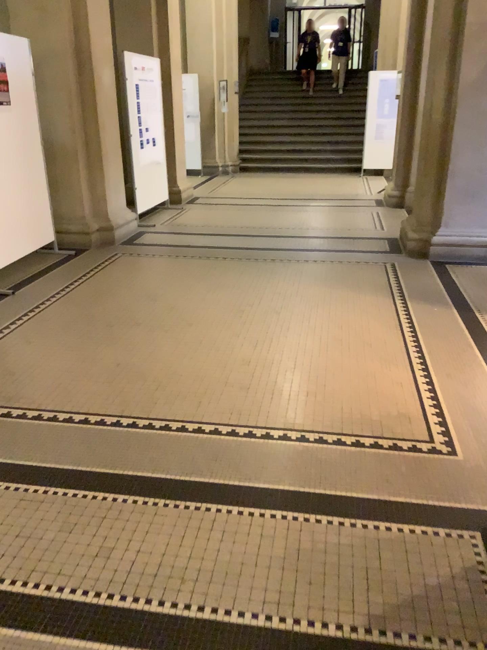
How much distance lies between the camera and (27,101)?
187 inches

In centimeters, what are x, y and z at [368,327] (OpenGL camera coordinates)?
(82, -6, -356)

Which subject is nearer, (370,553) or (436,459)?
(370,553)

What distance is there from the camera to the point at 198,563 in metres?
1.76

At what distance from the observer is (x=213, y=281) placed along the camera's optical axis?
4.50 meters

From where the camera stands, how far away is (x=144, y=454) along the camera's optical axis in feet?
7.60

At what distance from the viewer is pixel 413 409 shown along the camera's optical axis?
2629mm

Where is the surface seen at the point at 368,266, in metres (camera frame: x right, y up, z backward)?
(1.11, 0.45, -4.81)

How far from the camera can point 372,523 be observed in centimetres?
191

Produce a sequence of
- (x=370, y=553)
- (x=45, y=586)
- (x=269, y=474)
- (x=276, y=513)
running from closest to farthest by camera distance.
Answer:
1. (x=45, y=586)
2. (x=370, y=553)
3. (x=276, y=513)
4. (x=269, y=474)

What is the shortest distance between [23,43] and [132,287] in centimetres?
235

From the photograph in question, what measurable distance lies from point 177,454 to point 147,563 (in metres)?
0.60

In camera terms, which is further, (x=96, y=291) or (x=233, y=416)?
(x=96, y=291)

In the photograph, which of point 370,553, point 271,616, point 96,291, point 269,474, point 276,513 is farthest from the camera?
point 96,291

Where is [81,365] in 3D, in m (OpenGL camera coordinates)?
(-0.93, -0.28, -3.13)

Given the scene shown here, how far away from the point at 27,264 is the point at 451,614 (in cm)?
440

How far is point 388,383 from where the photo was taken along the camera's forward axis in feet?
9.41

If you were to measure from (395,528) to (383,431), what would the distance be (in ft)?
2.00

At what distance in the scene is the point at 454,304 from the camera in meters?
3.93

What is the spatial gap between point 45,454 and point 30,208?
10.5ft

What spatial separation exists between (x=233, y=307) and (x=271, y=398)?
1313 millimetres

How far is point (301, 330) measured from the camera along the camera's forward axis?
11.6ft
